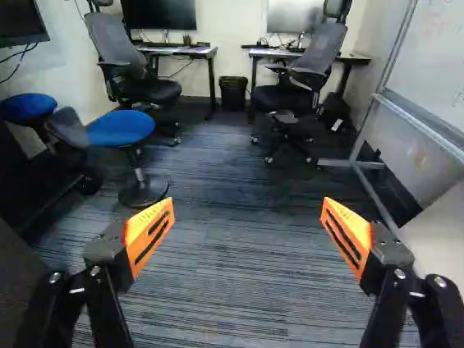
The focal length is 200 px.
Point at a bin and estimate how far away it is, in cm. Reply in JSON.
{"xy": [233, 93], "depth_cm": 252.8}
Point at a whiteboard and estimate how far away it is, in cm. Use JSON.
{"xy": [457, 52], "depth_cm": 76.8}
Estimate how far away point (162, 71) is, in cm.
269.2
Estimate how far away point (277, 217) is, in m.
1.268
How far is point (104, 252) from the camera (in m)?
0.109
